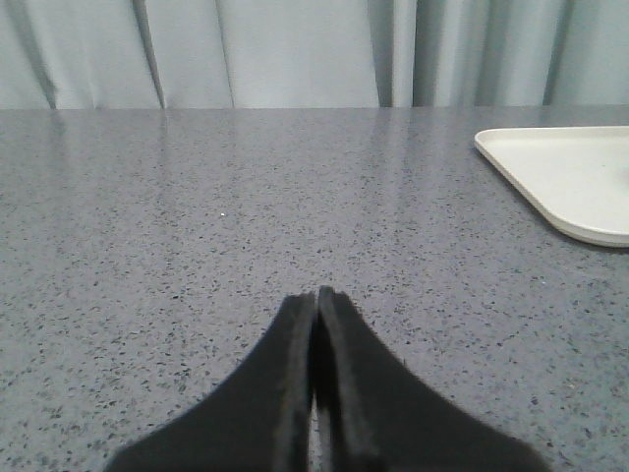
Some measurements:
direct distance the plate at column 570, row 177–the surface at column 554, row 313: 19.6 centimeters.
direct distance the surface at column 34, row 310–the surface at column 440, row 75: 54.3 centimeters.
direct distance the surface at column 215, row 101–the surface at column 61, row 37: 19.2 centimeters.
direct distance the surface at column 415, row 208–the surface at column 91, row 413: 24.0 centimeters.
